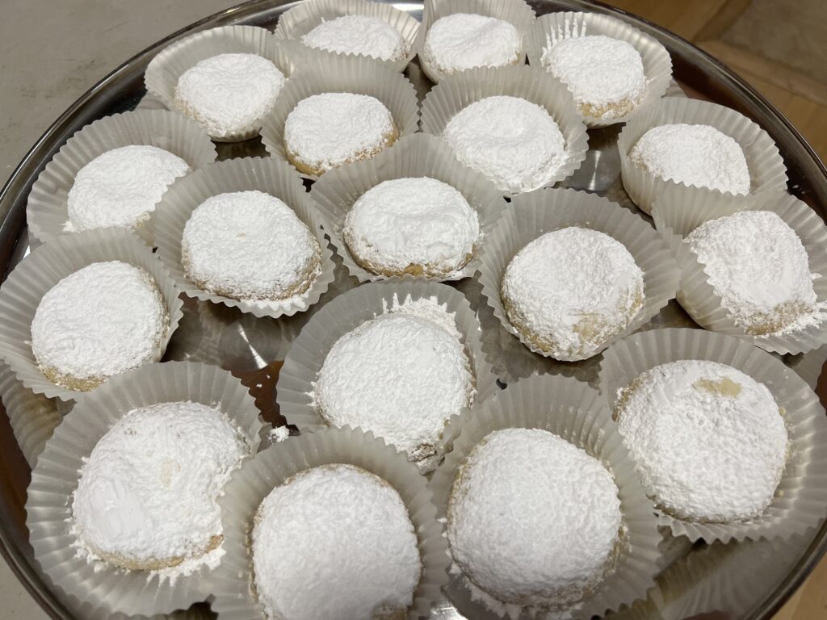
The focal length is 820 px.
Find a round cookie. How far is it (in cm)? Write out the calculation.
Location: (542, 514)
Edges: (502, 429), (563, 605)
Apparent span = √((563 - 502)² + (605 - 429)²) = 186 px
Actual span ≈ 4.8 cm
Depth = focal length × actual span / apparent span = 820 × 4.8 / 186 = 21.2 cm
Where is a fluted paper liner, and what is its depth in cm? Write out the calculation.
Location: (351, 319)
Edges: (280, 370), (471, 309)
Apparent span = √((471 - 280)² + (370 - 309)²) = 201 px
Actual span ≈ 6.1 cm
Depth = focal length × actual span / apparent span = 820 × 6.1 / 201 = 24.9 cm
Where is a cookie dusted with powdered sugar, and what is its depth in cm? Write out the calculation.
Location: (158, 488)
Edges: (102, 559), (217, 408)
Apparent span = √((217 - 102)² + (559 - 408)²) = 190 px
Actual span ≈ 5.0 cm
Depth = focal length × actual span / apparent span = 820 × 5.0 / 190 = 21.6 cm
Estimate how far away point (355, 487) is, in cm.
21.1
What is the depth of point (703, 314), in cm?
25.9
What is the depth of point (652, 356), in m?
0.25
